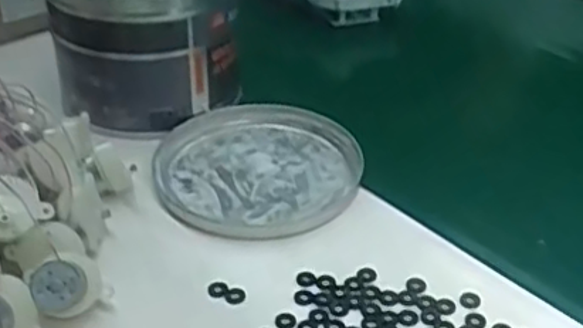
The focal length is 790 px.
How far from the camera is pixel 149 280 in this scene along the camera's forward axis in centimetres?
42.7

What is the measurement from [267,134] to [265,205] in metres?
0.079

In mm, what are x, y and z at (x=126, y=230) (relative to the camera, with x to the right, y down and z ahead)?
(-95, 38, 461)

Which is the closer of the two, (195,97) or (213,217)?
(213,217)

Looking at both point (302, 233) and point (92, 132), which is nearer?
point (302, 233)

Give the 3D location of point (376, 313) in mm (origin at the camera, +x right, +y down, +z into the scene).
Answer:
(44, 78, 409)

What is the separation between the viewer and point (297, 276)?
16.83 inches

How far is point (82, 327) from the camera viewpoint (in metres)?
0.404

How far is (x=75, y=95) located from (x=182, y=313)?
7.65 inches

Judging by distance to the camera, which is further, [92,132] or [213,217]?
[92,132]

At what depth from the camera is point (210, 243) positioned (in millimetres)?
450

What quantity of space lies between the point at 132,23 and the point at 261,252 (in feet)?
0.558

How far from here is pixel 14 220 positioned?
39.7 cm

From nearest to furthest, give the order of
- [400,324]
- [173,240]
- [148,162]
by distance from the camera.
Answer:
[400,324], [173,240], [148,162]

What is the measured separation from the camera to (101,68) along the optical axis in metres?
0.506

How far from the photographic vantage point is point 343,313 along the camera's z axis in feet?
1.343

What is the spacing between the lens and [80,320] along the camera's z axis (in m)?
0.404

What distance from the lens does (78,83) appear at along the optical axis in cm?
52.6

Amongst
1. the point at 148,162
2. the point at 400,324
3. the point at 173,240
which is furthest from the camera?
the point at 148,162

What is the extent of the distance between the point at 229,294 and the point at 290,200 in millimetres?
89

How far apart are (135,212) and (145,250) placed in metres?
0.037

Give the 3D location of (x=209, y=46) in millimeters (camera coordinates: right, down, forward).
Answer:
(-55, -80, 540)

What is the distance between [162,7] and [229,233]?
141 millimetres
